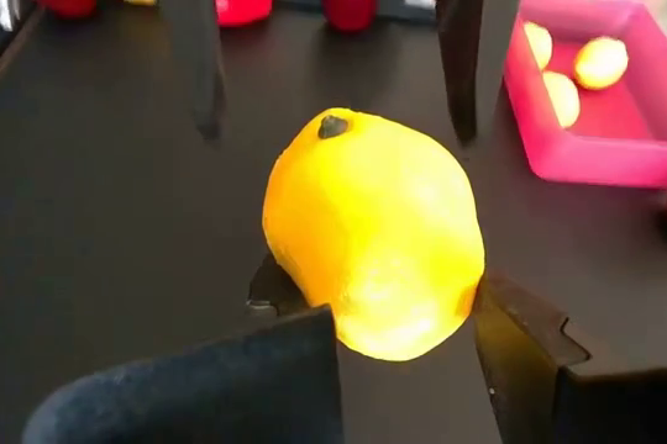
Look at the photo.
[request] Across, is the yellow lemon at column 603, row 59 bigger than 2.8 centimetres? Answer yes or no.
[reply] yes
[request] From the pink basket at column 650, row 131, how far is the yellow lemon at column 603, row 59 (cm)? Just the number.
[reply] 10.1
